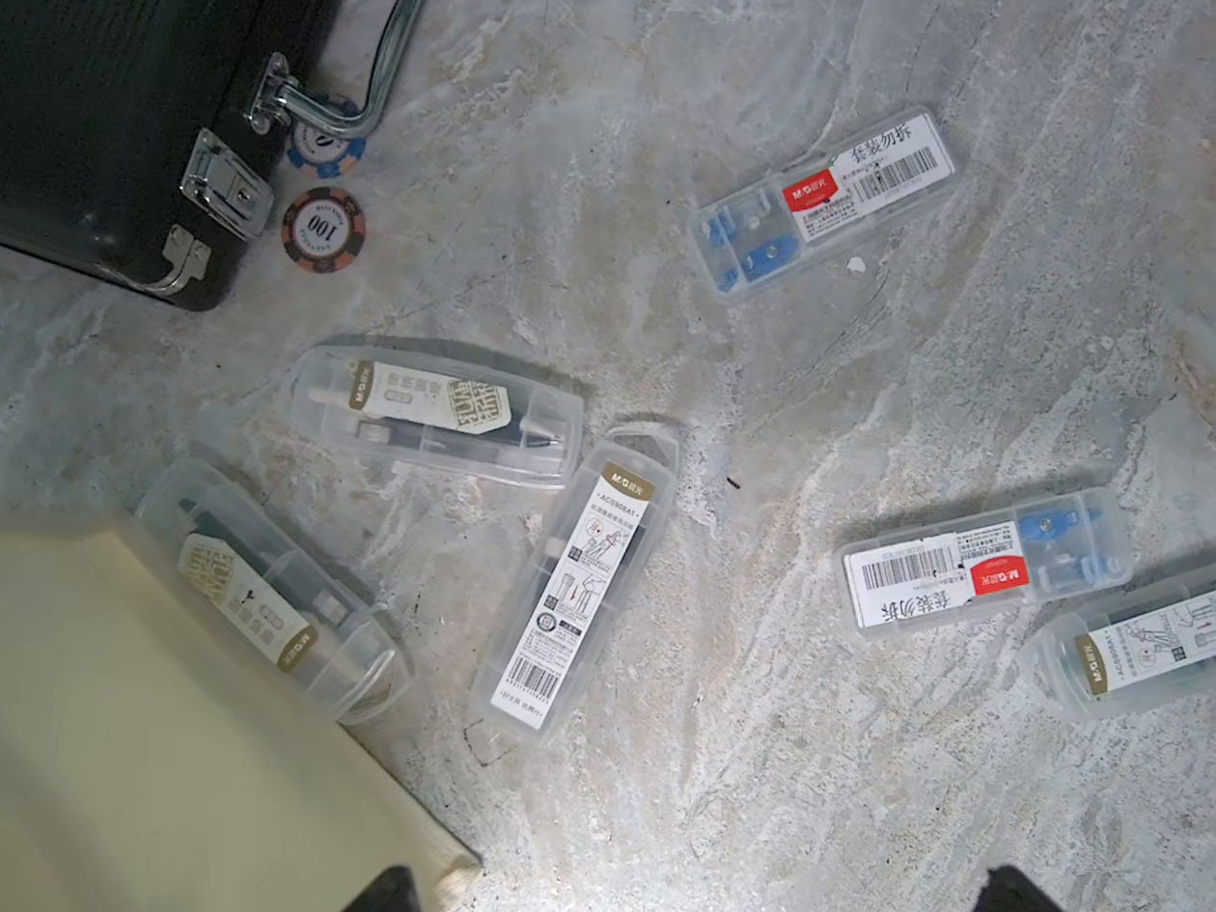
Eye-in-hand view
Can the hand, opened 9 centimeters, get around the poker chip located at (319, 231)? Yes.
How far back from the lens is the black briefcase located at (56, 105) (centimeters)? 26.1 centimeters.
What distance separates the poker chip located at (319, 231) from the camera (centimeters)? 32.0 centimeters.
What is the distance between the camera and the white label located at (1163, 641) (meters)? 0.288 meters.
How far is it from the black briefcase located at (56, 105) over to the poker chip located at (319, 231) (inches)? 3.8 inches.
